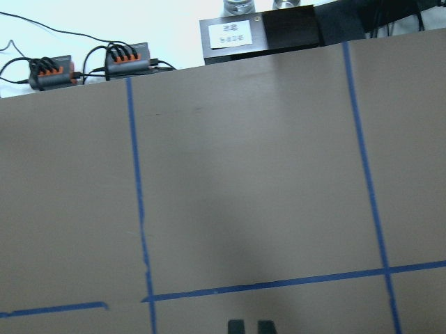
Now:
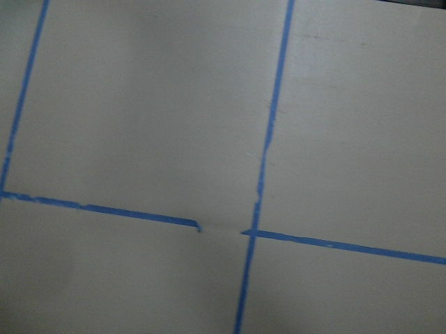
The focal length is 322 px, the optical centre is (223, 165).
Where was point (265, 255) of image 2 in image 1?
[165, 314]
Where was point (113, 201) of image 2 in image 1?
[32, 305]
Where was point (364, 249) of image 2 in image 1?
[244, 285]
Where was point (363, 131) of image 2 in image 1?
[218, 184]
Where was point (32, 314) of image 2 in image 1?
out of view
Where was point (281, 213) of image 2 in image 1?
[169, 275]
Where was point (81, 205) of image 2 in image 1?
[8, 316]
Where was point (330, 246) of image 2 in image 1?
[216, 290]
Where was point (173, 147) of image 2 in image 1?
[67, 246]
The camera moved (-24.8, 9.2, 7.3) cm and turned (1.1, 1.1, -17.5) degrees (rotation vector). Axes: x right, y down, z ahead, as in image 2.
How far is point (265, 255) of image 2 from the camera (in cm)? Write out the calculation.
Match in image 1: (165, 314)
Lens distortion: small
With the camera's turn undone = (165, 314) rotated by (-1.1, -1.1, 17.5) degrees = (114, 297)
Parallax in x = 114 - 265 = -151 px
Pixels from centre = 114 - 223 = -109 px
Depth = (focal length * move right - pixels from centre * move ahead) / parallax = (322 * (-24.8) - (-109) * 7.3) / (-151) = (-7985.6 - (-795.7)) / (-151) = -7189.9 / (-151) = 47.6 cm
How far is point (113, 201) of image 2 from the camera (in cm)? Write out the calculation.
Match in image 1: (32, 305)
Lens distortion: small
With the camera's turn undone = (32, 305) rotated by (-1.1, -1.1, 17.5) degrees = (-13, 248)
Parallax in x = -13 - 113 = -126 px
Pixels from centre = -13 - 223 = -236 px
Depth = (focal length * move right - pixels from centre * move ahead) / parallax = (322 * (-24.8) - (-236) * 7.3) / (-126) = (-7985.6 - (-1722.8)) / (-126) = -6262.8 / (-126) = 49.7 cm
